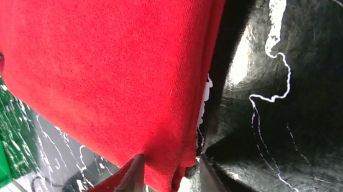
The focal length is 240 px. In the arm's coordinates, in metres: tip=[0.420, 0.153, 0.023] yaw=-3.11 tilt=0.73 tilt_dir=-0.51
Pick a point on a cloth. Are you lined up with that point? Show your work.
Cloth: pixel (97, 57)
Where the gripper would land if lowered straight down: (170, 158)
Offset right in the image ≈ -0.047 m
Offset up in the image ≈ 0.058 m
Image right, in the arm's axes = (cos(yaw), sin(yaw)) = (cos(-3.11), sin(-3.11)) = (-1.000, -0.032)
Image up, in the arm's axes = (-sin(yaw), cos(yaw)) = (0.032, -1.000)
Move = offset right × image right + offset up × image up = -0.047 × (-1.000, -0.032) + 0.058 × (0.032, -1.000) = (0.049, -0.056) m
Goal = tip + move = (0.420, 0.153) + (0.049, -0.056) = (0.469, 0.097) m
Distance to move = √(0.049² + (-0.056)²) = 0.074 m
Lined up (within 0.02 m)? 0.074 ≥ 0.02, so no
